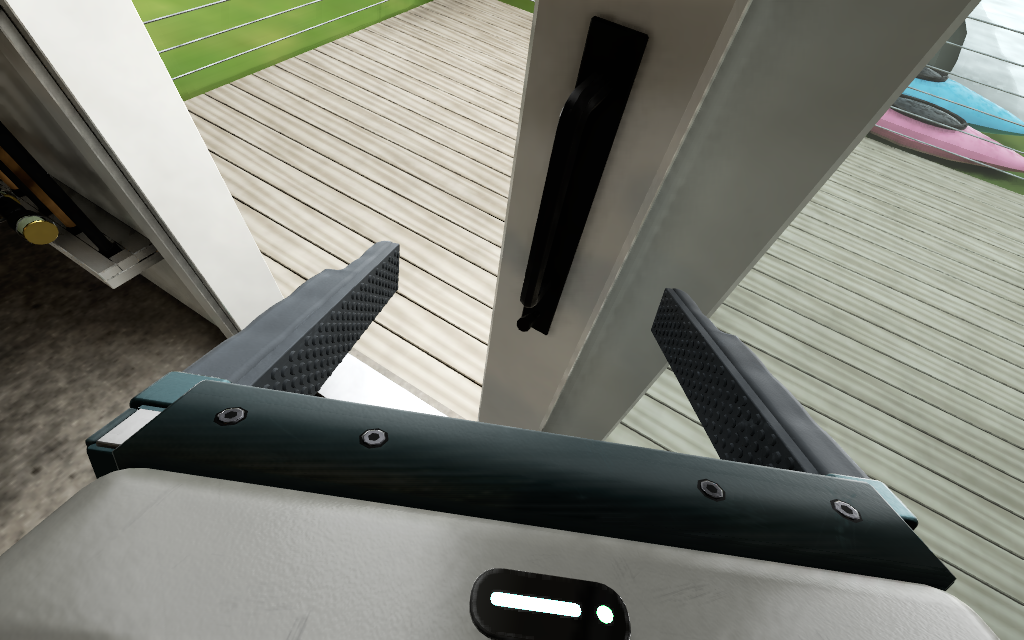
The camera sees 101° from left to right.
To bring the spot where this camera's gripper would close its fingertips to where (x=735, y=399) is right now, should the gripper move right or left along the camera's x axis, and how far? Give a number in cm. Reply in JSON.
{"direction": "right", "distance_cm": 6.0}

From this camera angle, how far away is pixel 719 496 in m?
0.07

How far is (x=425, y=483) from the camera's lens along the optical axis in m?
0.07

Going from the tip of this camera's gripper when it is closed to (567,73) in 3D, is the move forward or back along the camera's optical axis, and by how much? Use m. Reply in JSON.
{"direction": "forward", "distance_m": 0.063}

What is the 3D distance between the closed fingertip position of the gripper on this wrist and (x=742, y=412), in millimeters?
110

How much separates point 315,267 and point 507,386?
1185 mm

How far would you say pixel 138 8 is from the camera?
2523 millimetres

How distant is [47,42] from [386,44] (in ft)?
7.76

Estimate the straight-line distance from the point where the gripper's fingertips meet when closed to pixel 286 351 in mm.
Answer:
121

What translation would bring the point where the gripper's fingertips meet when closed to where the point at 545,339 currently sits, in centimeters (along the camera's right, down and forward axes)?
(3.0, 3.8, 27.8)

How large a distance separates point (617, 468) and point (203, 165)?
1.11m

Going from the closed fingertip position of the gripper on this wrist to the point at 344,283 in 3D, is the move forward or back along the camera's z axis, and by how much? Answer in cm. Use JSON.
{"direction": "back", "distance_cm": 5.9}

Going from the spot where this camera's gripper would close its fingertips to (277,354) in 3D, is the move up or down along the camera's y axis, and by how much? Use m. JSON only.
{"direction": "down", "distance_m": 0.024}

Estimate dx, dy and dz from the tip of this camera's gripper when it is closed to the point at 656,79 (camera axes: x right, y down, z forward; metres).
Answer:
(0.076, -0.125, 0.039)

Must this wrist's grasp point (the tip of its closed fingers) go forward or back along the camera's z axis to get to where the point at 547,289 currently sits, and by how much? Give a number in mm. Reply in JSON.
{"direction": "forward", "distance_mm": 185}

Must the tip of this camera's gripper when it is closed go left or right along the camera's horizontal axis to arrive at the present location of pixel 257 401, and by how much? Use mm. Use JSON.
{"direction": "left", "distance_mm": 54}

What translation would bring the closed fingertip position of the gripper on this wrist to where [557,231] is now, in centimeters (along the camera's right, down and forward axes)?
(3.0, -6.0, 15.2)

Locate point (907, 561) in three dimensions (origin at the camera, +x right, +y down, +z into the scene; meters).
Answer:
(0.062, 0.038, 0.066)

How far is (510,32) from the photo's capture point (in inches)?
114.70

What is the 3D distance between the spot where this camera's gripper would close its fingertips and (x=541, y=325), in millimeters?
258
